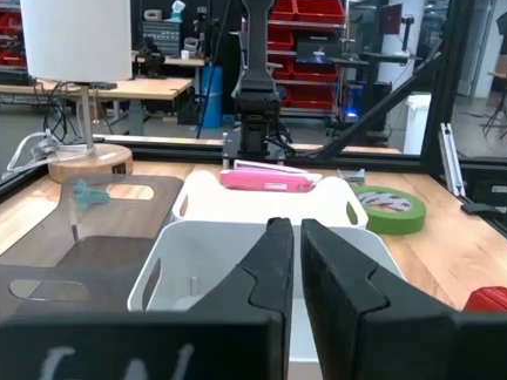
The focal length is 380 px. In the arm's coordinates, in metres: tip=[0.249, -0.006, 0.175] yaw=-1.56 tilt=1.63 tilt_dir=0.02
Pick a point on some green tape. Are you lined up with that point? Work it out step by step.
Green tape: pixel (399, 222)
Where the gripper would land if lowered vertically: below the image
Error right in the image ≈ 0.182 m
Error up in the image ≈ 0.377 m
Image right, in the arm's axes = (cos(yaw), sin(yaw)) = (cos(-1.56), sin(-1.56)) = (0.011, -1.000)
Image up, in the arm's axes = (-sin(yaw), cos(yaw)) = (1.000, 0.011)
Move = error right * image right + error up * image up = 0.182 * (0.011, -1.000) + 0.377 * (1.000, 0.011) = (0.379, -0.178) m
New position = tip + move = (0.249, -0.006) + (0.379, -0.178) = (0.628, -0.184) m
Length of the move = sqrt(0.379^2 + (-0.178)^2) = 0.419 m
Lined up (within 0.02 m)? 0.419 >= 0.02, so no
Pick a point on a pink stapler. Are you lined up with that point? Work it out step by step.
Pink stapler: pixel (254, 176)
Where the gripper would land if lowered vertically: below the image
Error right in the image ≈ -0.020 m
Error up in the image ≈ 0.376 m
Image right, in the arm's axes = (cos(yaw), sin(yaw)) = (cos(-1.56), sin(-1.56)) = (0.011, -1.000)
Image up, in the arm's axes = (-sin(yaw), cos(yaw)) = (1.000, 0.011)
Move = error right * image right + error up * image up = -0.020 * (0.011, -1.000) + 0.376 * (1.000, 0.011) = (0.376, 0.024) m
New position = tip + move = (0.249, -0.006) + (0.376, 0.024) = (0.625, 0.018) m
Length of the move = sqrt(0.376^2 + 0.024^2) = 0.377 m
Lined up (within 0.02 m)? 0.377 >= 0.02, so no
